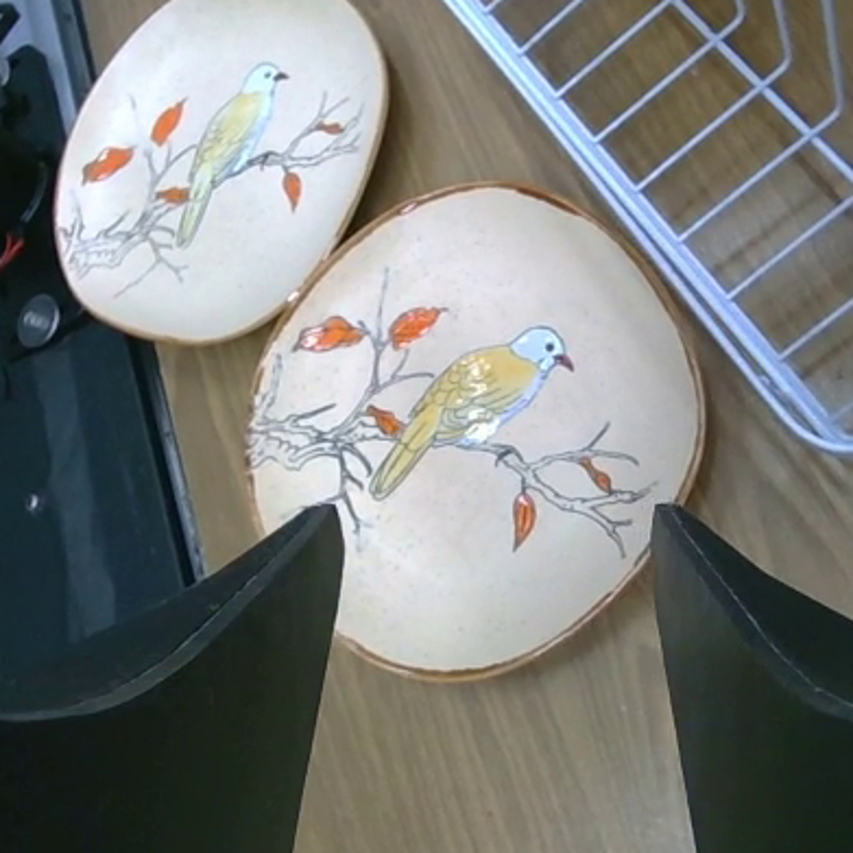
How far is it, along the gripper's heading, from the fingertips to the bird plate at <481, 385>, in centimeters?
16 centimeters.

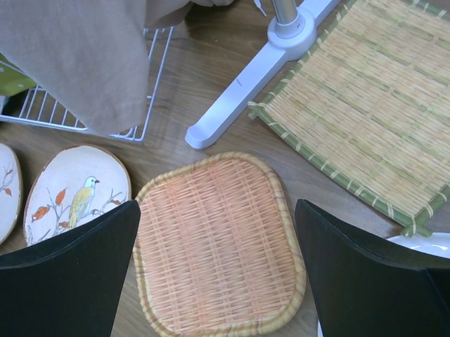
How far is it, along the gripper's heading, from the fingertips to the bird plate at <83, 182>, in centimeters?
17 centimeters.

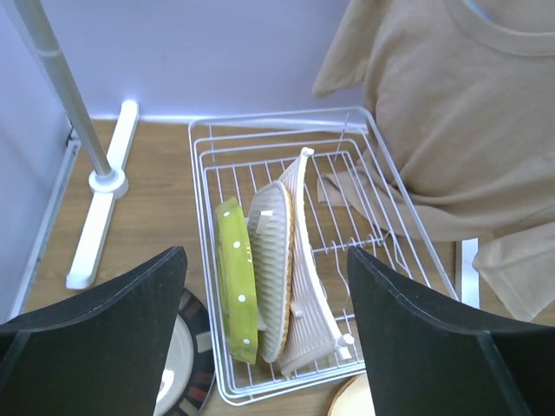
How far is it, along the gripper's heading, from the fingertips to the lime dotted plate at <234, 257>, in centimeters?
10 centimeters.

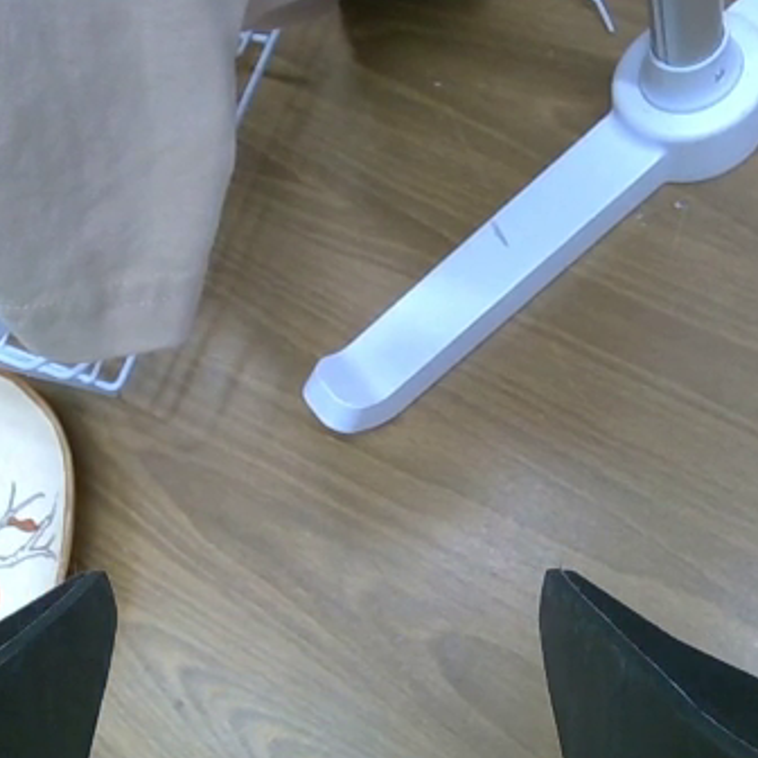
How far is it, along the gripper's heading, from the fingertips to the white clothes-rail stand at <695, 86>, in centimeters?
22 centimeters.

